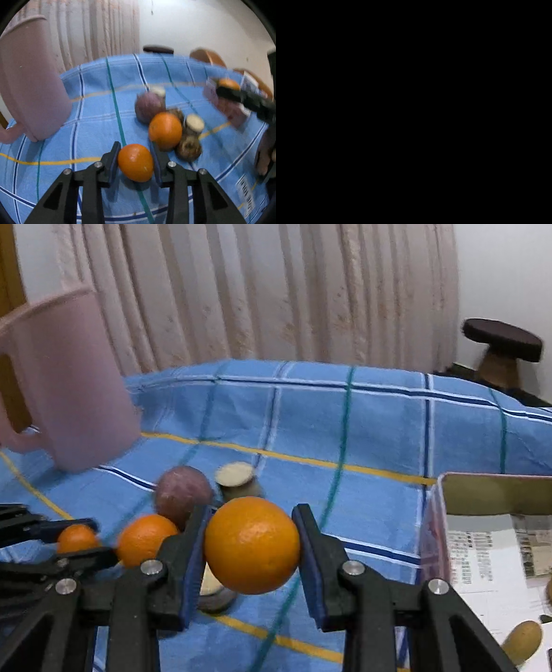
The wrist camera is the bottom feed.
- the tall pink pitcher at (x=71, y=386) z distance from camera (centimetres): 25.8
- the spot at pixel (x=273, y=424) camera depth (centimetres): 29.6
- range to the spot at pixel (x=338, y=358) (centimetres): 129.0
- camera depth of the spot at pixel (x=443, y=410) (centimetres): 23.0
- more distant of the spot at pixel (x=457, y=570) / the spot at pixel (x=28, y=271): spot at pixel (x=28, y=271)
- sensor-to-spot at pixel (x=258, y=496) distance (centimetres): 24.0
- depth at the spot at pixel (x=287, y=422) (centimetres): 29.0
